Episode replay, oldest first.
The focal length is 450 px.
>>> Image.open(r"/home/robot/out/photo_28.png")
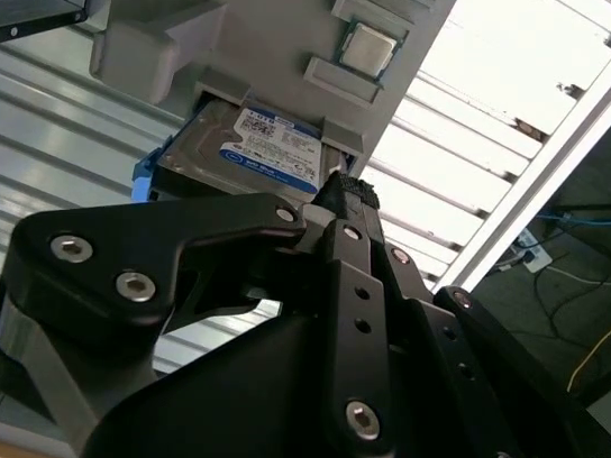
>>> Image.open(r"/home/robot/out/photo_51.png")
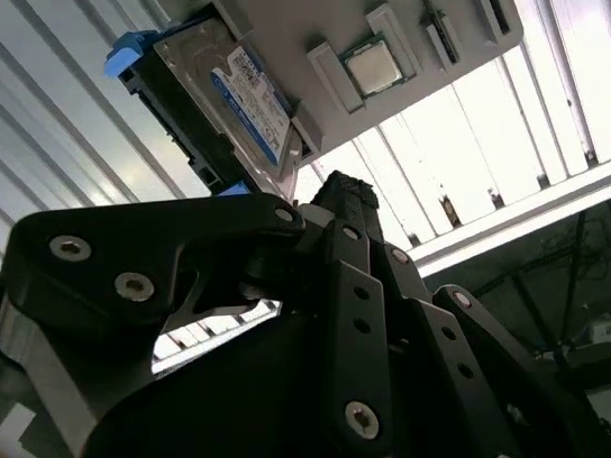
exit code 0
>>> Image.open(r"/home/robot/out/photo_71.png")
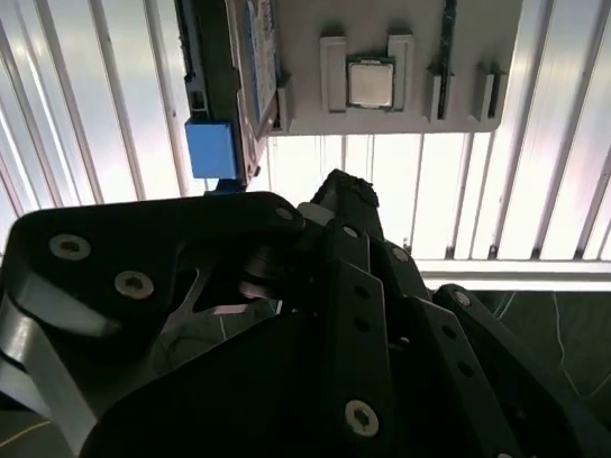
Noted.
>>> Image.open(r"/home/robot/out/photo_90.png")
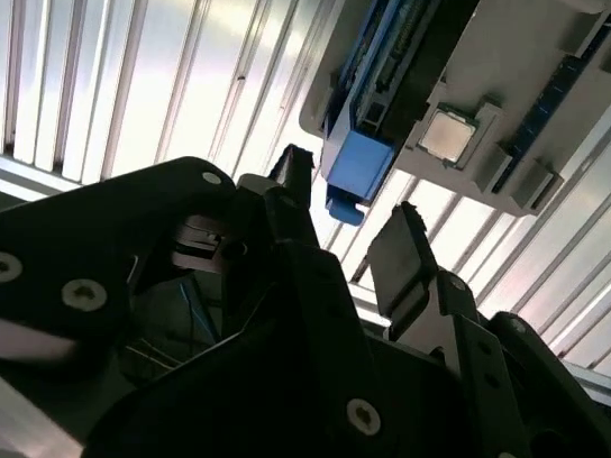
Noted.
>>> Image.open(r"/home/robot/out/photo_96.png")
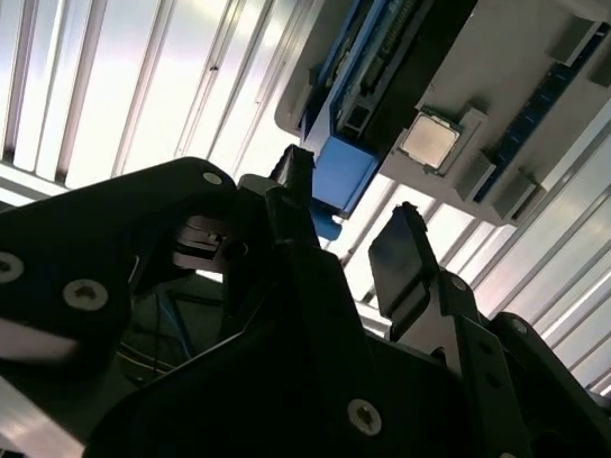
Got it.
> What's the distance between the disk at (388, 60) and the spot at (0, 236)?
12.9 centimeters
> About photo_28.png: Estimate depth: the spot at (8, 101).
36.1 centimeters
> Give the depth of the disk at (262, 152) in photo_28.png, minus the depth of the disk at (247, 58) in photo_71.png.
6.1 centimeters
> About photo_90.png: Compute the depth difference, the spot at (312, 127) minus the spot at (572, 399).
24.2 centimeters
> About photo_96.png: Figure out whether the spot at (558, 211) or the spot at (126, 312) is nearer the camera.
the spot at (126, 312)
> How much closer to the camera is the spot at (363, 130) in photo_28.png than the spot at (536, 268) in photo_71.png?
6.6 centimeters
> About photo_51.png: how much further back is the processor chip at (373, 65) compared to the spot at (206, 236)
21.6 centimeters
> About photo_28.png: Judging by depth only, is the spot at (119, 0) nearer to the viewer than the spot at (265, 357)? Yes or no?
no
